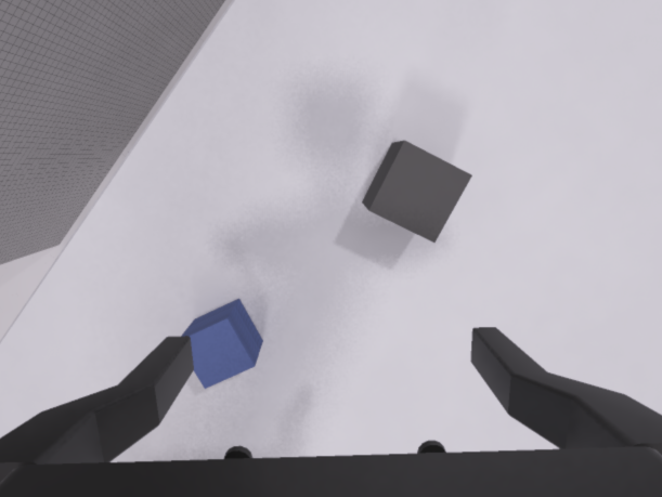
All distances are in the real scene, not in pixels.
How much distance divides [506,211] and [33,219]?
1093mm

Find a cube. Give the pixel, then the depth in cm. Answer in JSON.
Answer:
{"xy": [223, 343], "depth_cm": 25.4}

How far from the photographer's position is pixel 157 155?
26.3 centimetres

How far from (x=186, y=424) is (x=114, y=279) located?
0.125m

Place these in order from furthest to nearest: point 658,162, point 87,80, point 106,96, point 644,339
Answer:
point 106,96 → point 87,80 → point 644,339 → point 658,162

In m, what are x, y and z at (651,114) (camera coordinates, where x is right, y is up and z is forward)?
(0.210, 0.088, 0.263)

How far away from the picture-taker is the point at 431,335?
0.295 meters

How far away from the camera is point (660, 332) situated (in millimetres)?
298

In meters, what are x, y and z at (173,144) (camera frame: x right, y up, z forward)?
(-0.103, 0.068, 0.262)

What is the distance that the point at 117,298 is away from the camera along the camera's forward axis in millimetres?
285

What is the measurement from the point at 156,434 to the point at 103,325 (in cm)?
9.6

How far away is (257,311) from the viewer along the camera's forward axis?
289 mm

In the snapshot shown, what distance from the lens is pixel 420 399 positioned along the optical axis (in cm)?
30.7

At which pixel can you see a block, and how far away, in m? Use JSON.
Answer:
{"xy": [415, 190], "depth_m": 0.228}

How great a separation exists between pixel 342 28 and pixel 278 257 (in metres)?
0.152

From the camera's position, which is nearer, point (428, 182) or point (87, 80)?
point (428, 182)

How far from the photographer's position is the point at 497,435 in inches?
12.44

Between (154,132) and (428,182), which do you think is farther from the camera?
(154,132)

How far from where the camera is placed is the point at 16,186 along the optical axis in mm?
825
